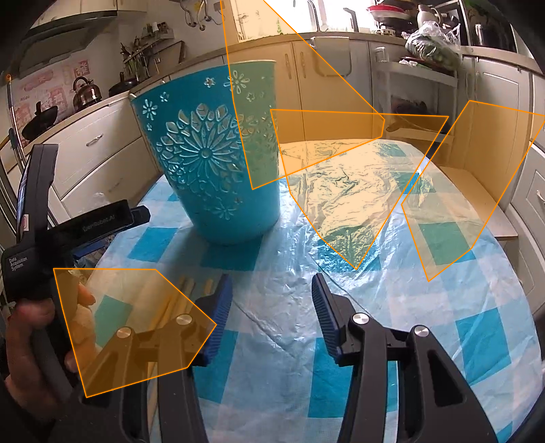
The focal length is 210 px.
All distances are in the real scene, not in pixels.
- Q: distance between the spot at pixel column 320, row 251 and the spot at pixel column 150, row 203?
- 0.27 metres
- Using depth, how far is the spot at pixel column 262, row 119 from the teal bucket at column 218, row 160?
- 0.05 metres
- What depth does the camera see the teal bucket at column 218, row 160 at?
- 0.15 metres
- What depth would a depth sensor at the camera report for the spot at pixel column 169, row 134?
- 0.13 metres
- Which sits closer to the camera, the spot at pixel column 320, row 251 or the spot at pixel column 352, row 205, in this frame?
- the spot at pixel column 320, row 251
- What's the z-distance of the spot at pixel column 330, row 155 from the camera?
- 0.34 metres
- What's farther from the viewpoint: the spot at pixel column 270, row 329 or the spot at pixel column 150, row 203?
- the spot at pixel column 150, row 203
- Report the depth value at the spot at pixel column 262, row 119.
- 0.15 metres
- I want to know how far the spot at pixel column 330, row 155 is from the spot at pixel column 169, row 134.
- 0.28 metres
